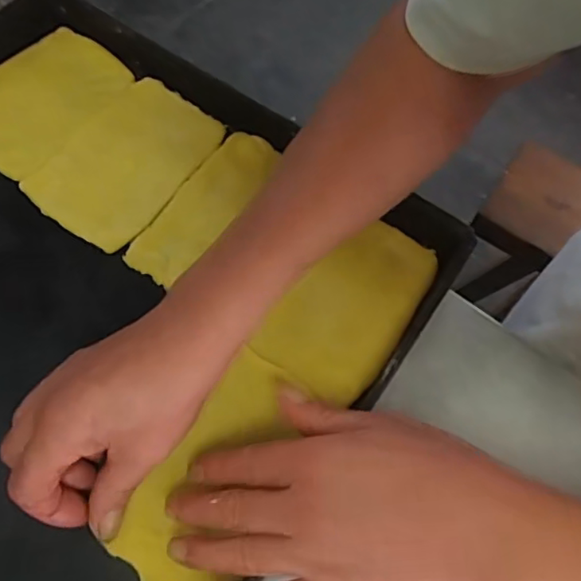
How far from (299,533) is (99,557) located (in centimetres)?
13.3

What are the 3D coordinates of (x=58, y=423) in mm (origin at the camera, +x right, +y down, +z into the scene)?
(-120, 68, 306)

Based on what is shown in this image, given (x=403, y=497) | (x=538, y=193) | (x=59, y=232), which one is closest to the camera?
(x=403, y=497)

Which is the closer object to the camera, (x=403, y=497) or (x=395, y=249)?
(x=403, y=497)

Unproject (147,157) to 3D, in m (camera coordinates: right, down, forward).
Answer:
(-0.113, -0.106, 0.462)

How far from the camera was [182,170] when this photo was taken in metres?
0.46

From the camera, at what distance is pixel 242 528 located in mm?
308

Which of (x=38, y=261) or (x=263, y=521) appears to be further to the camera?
(x=38, y=261)

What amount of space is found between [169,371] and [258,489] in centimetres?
7.6

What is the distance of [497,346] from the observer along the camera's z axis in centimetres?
43.4

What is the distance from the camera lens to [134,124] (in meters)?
0.47

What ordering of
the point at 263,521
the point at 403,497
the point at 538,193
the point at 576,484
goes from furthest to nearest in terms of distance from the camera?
the point at 538,193
the point at 576,484
the point at 263,521
the point at 403,497

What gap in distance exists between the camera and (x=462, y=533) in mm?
263

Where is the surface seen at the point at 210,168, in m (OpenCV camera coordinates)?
(-0.062, -0.095, 0.456)

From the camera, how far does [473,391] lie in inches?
16.69

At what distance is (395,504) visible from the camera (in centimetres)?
27.5

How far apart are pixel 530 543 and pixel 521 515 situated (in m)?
0.01

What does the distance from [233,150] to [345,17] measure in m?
1.41

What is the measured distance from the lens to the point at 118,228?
17.26 inches

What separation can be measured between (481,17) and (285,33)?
1475 millimetres

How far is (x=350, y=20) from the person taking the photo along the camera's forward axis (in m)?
1.73

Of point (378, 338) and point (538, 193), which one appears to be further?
point (538, 193)

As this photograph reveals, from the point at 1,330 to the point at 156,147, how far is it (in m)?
0.18
